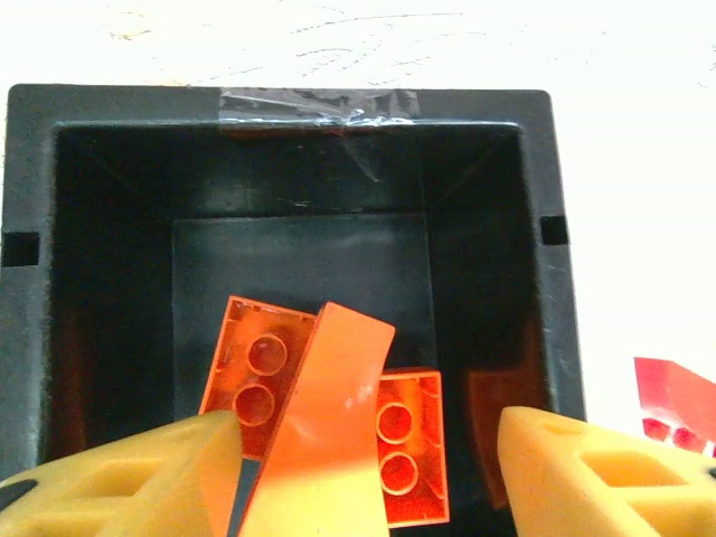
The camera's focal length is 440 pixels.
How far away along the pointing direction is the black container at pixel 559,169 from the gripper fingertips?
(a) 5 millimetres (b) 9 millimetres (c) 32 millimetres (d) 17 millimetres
c
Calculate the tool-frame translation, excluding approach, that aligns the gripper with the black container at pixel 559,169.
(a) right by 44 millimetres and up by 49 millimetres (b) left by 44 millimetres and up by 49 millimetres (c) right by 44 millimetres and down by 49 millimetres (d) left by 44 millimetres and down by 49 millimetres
a
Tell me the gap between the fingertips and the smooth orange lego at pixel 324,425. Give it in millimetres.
13 millimetres
